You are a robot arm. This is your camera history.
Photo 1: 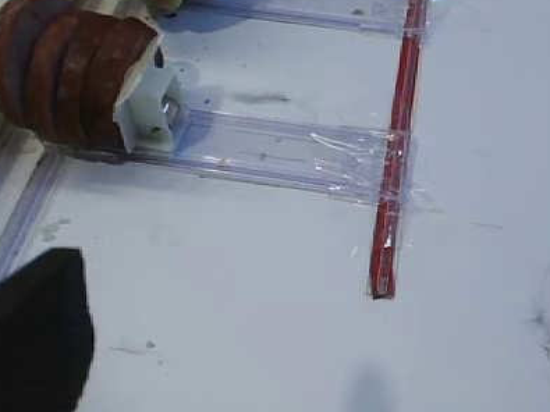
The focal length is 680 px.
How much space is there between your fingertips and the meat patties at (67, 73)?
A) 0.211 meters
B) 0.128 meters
A)
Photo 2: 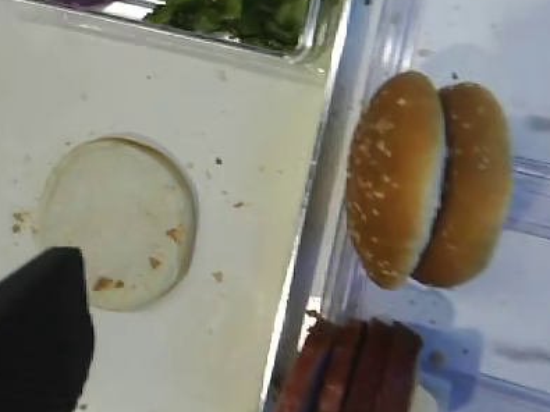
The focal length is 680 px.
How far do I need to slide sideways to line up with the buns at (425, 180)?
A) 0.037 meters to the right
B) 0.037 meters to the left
A)
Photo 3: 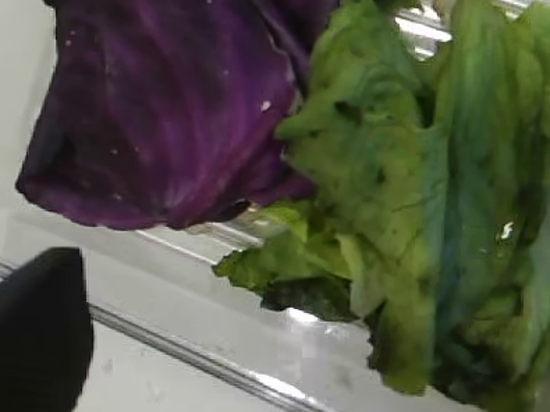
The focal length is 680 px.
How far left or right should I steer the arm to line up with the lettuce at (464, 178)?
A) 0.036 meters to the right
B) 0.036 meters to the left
A)
